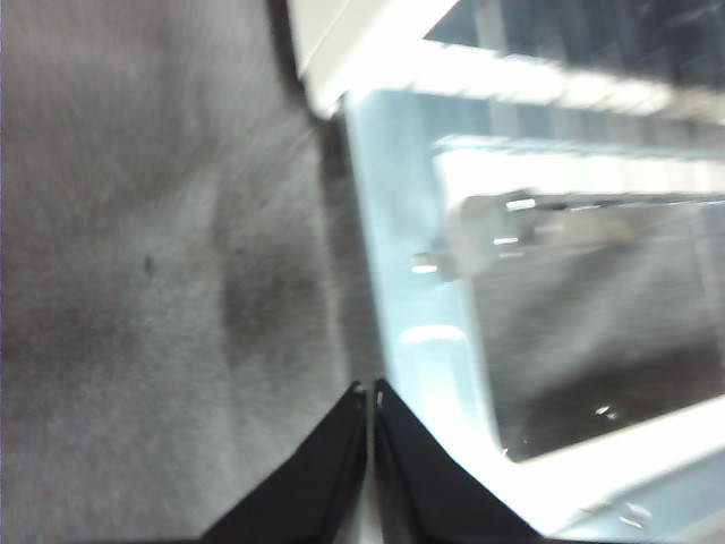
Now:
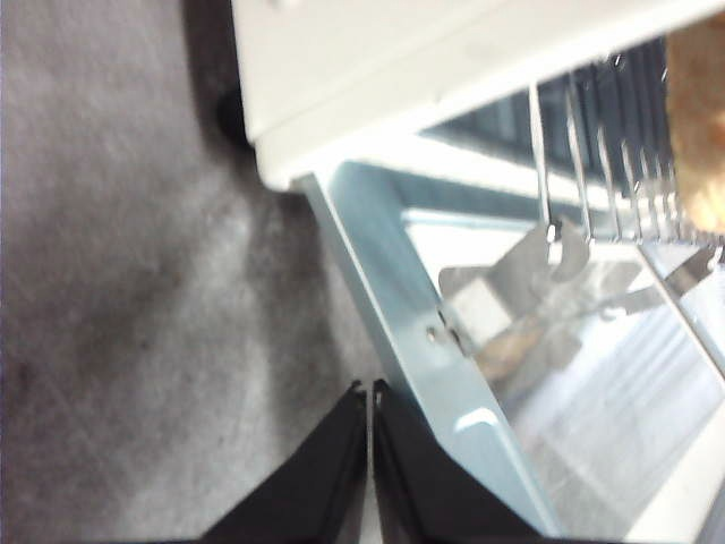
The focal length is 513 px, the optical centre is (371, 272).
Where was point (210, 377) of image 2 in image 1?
[293, 283]
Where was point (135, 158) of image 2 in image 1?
[228, 109]
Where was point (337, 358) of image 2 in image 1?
hidden
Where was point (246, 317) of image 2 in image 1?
[324, 237]
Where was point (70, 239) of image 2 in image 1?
[180, 172]
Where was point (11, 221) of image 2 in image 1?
[139, 159]
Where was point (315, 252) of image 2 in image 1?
hidden
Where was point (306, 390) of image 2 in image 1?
hidden
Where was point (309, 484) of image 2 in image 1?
on the gripper
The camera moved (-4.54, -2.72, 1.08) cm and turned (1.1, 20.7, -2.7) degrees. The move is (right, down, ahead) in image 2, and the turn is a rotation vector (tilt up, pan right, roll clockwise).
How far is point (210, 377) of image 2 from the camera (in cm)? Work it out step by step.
Same point in image 1: (293, 283)
Lens distortion: small
Corrected for the turn = (293, 283) rotated by (-1.1, -20.7, 2.7) degrees = (82, 286)
Parallax in x = 82 − 210 = -128 px
Pixels from centre = 82 − 371 = -289 px
Depth = (focal length × move right − pixels from centre × move ahead) / parallax = (513 × (-4.54) − (-289) × 1.08) / (-128) = (-2329.02 − (-312.12)) / (-128) = -2016.9 / (-128) = 15.8 cm
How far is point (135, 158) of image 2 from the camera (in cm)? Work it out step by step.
Same point in image 1: (228, 109)
Lens distortion: small
Corrected for the turn = (228, 109) rotated by (-1.1, -20.7, 2.7) degrees = (7, 77)
Parallax in x = 7 − 135 = -128 px
Pixels from centre = 7 − 371 = -364 px
Depth = (focal length × move right − pixels from centre × move ahead) / parallax = (513 × (-4.54) − (-364) × 1.08) / (-128) = (-2329.02 − (-393.12)) / (-128) = -1935.9 / (-128) = 15.1 cm
